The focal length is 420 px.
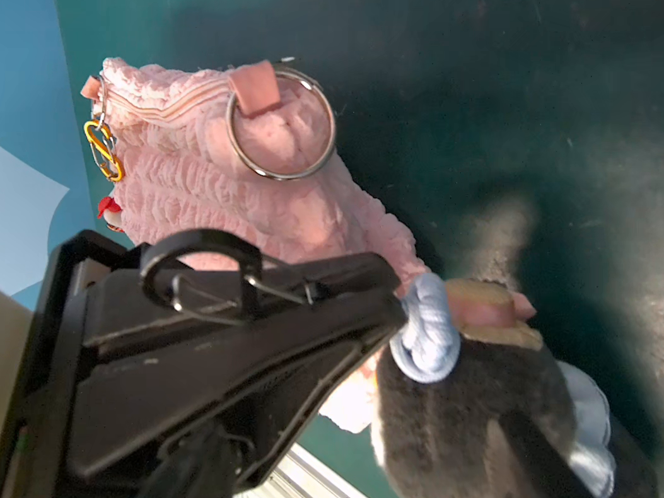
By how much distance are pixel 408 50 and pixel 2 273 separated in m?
0.727

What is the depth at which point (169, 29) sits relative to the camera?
0.361 m

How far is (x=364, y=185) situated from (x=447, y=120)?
64mm

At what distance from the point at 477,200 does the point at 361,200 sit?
56 mm

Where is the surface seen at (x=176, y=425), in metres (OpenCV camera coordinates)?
(-0.037, 0.039, 0.108)

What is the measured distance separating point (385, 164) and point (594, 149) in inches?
4.05

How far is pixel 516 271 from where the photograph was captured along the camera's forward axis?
195 mm

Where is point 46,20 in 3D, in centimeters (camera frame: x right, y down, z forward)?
(-43.2, -32.5, 63.3)

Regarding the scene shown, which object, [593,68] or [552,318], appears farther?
[552,318]

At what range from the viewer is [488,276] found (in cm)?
20.5

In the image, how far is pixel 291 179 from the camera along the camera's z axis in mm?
152

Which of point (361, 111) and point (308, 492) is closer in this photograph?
point (361, 111)

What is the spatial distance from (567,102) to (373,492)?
0.268m

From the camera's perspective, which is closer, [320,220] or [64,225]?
[320,220]

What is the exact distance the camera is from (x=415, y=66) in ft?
0.669

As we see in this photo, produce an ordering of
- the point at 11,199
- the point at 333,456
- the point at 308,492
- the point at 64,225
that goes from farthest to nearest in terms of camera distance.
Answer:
the point at 64,225
the point at 11,199
the point at 308,492
the point at 333,456

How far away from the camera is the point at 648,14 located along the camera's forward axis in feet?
0.448

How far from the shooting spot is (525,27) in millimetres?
164

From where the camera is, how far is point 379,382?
5.87 inches

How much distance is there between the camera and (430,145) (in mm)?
209

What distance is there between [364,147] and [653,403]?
0.561ft

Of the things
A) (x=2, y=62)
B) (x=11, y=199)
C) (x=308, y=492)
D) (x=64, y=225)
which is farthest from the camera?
(x=64, y=225)

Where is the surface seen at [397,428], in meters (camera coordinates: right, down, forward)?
(0.021, 0.053, 0.141)
